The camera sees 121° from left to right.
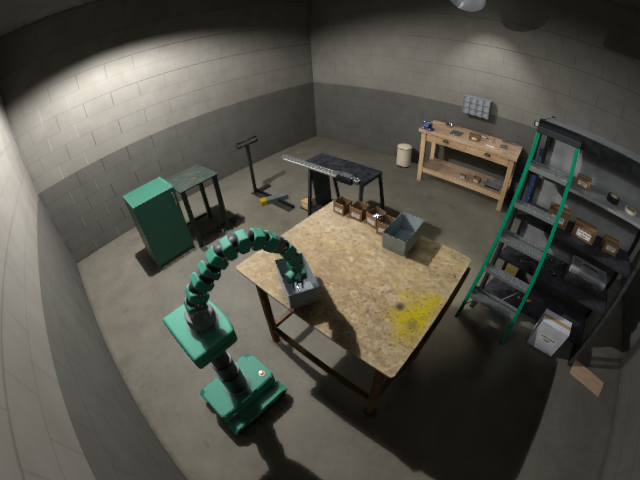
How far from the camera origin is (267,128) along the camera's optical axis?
531.2 centimetres

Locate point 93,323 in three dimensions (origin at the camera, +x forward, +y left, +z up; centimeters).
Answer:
(244.6, 235.2, -86.7)

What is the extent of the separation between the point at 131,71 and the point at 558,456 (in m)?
6.088

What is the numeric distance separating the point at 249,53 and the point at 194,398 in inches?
193.83

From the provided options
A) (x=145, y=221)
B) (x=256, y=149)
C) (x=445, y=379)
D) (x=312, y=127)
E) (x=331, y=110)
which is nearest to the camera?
(x=445, y=379)

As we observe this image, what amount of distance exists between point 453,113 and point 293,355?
4119 mm

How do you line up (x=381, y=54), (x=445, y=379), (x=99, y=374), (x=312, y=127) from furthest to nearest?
(x=312, y=127) → (x=381, y=54) → (x=445, y=379) → (x=99, y=374)

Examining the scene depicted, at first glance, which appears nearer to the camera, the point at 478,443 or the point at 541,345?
the point at 478,443

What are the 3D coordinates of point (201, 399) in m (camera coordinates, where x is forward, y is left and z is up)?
(2.077, 0.955, -1.285)

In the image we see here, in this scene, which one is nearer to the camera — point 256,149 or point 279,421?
point 279,421

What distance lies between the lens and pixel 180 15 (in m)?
3.135

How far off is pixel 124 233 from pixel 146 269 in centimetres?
114.9

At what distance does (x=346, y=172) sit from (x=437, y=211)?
1.627 m

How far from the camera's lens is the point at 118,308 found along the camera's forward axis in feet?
9.256

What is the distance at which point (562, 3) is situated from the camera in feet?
6.797

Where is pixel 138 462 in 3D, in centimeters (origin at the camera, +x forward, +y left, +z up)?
(110.7, 97.6, -119.6)

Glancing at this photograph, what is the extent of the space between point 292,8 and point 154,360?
5825 mm

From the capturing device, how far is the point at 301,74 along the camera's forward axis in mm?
5320

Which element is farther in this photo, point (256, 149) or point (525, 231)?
point (256, 149)

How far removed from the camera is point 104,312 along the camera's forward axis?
2.770 meters

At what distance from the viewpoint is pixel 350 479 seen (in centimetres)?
158.2

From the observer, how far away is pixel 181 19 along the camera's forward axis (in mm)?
3181

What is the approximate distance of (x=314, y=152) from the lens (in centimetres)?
564.9
